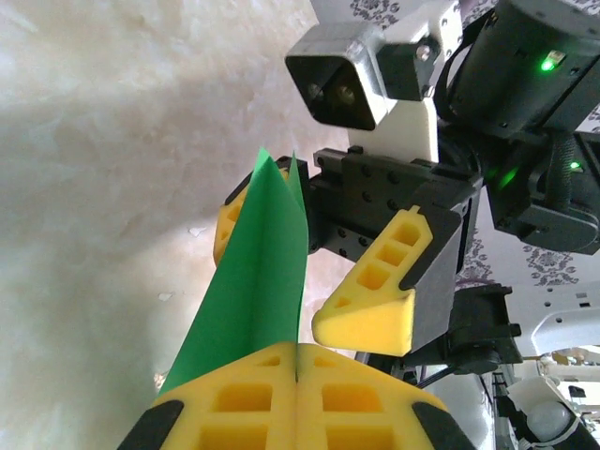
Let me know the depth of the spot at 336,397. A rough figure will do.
3in

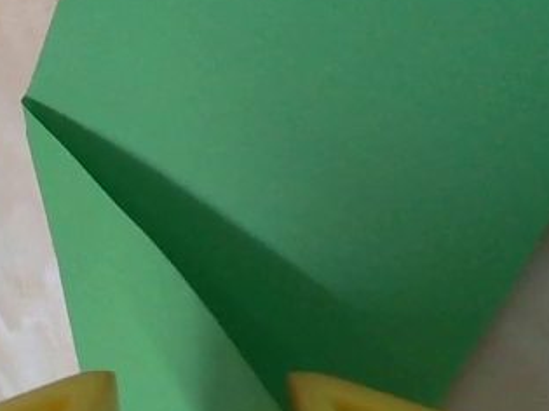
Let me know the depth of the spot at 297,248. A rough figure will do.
4in

